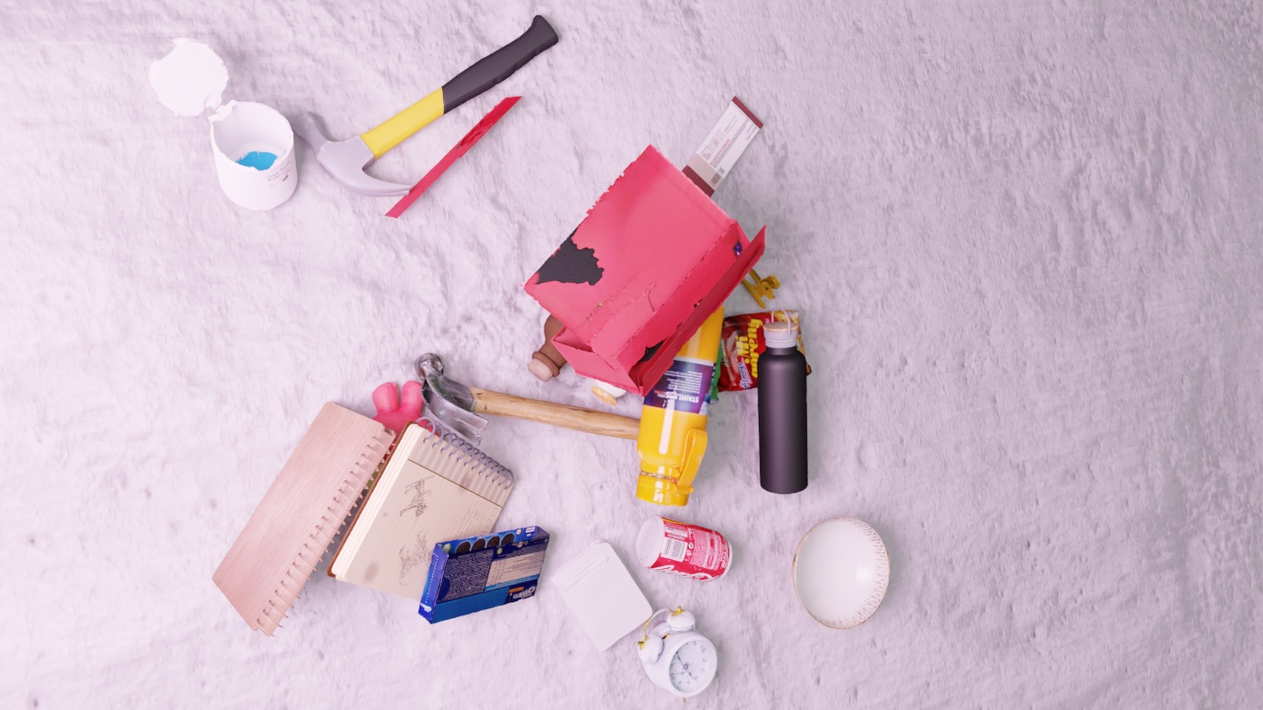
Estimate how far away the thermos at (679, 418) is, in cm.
102.3
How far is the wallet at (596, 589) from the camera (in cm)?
107.0
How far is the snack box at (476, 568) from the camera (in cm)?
97.3
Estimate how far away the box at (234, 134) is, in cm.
88.7
